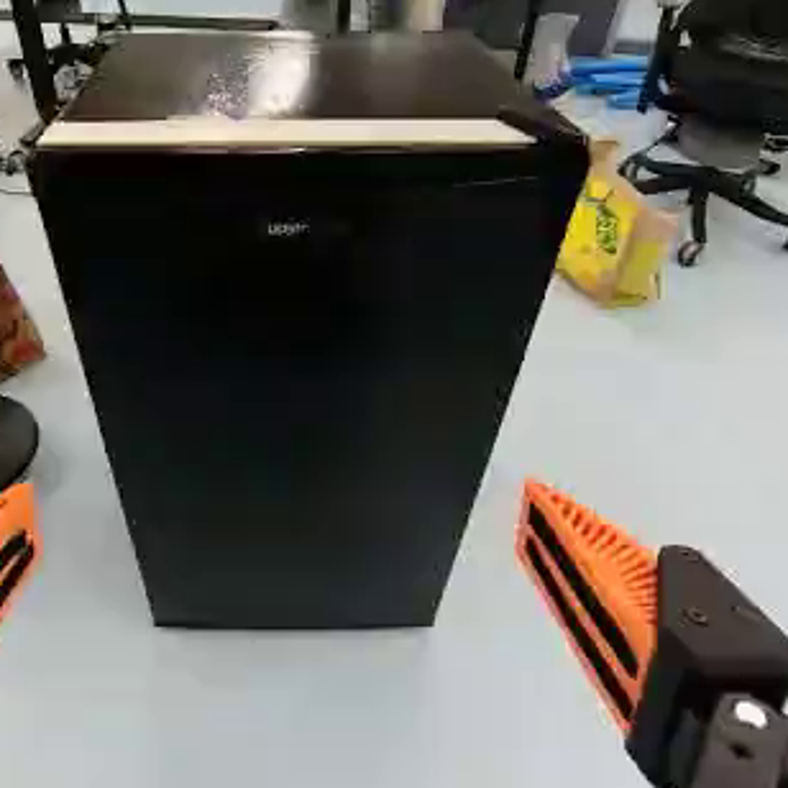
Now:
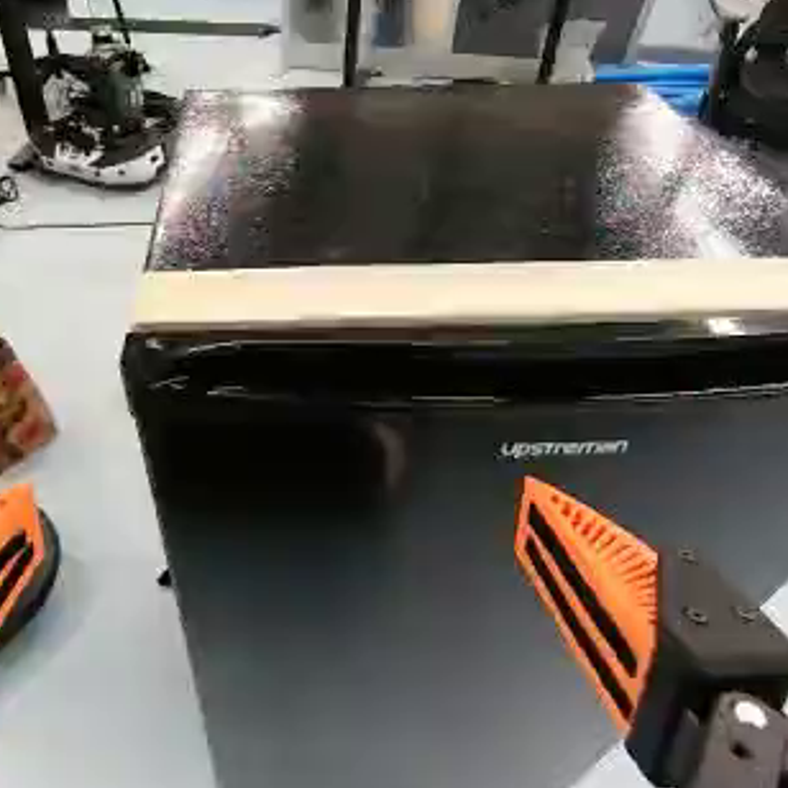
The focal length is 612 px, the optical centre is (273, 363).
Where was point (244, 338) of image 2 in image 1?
[99, 150]
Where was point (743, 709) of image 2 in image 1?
on the gripper
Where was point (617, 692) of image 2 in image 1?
on the gripper
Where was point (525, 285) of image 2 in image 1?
[288, 129]
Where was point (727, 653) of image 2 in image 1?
on the gripper
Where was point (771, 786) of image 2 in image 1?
on the gripper
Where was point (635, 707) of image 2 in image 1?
on the gripper
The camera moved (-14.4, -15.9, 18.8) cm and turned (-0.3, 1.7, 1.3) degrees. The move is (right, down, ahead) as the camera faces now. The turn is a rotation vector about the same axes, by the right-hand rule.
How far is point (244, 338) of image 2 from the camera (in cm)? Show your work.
Same point in image 1: (99, 150)
Lens distortion: small
Corrected for the turn = (99, 150) rotated by (0.3, -1.7, -1.3) degrees = (74, 149)
Parallax in y = 149 − 338 = -189 px
Pixels from centre = 149 − 363 = -214 px
Depth = (focal length × move down − pixels from centre × move ahead) / parallax = (612 × (-15.9) − (-214) × 18.8) / (-189) = (-9730.8 − (-4023.2)) / (-189) = -5707.6 / (-189) = 30.2 cm
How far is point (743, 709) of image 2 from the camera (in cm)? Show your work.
Same point in image 1: it moves with the camera, so can't triangulate
Depth ≈ 10.6 cm
